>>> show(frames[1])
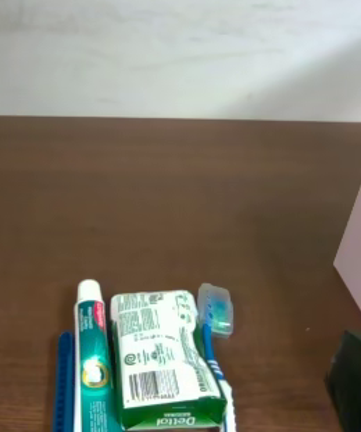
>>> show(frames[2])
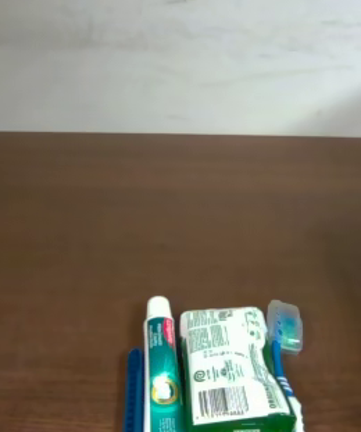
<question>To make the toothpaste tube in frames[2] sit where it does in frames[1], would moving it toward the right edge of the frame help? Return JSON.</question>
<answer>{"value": "no"}</answer>
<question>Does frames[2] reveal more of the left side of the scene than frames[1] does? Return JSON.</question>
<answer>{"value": "yes"}</answer>
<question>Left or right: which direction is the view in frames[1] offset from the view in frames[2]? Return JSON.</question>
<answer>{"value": "right"}</answer>
